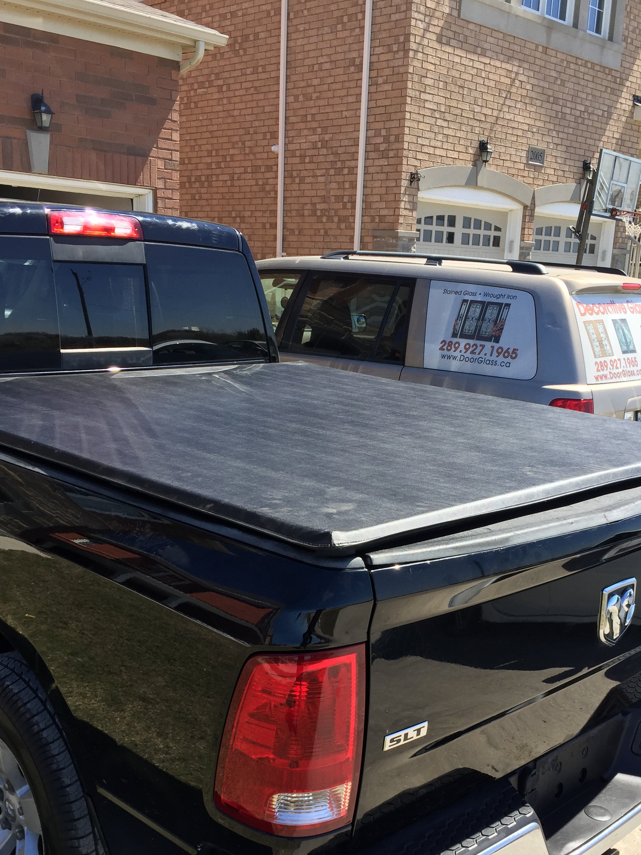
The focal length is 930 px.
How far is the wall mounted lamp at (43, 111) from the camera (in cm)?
894.5
